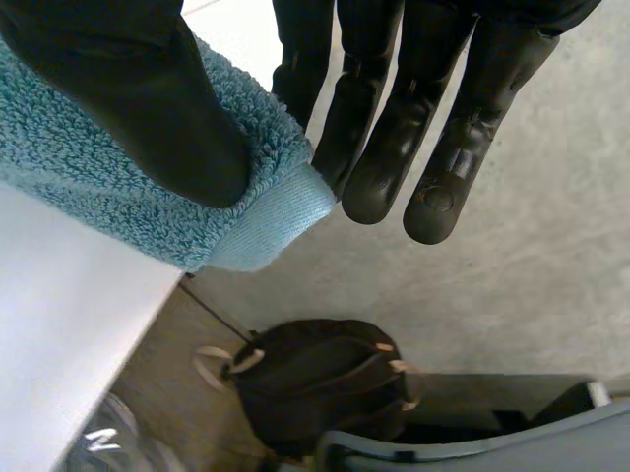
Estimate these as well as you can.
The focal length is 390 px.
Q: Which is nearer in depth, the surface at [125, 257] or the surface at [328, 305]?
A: Going with the surface at [125, 257].
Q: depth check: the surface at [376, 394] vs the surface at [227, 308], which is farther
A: The surface at [227, 308] is further away.
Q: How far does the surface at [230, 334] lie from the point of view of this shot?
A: Its depth is about 46.5 in.
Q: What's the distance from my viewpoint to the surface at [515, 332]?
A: Approximately 36.2 in.
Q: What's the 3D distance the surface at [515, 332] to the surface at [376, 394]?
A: I get 14.4 in.
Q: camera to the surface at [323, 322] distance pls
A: It's roughly 40.9 in from the lens.
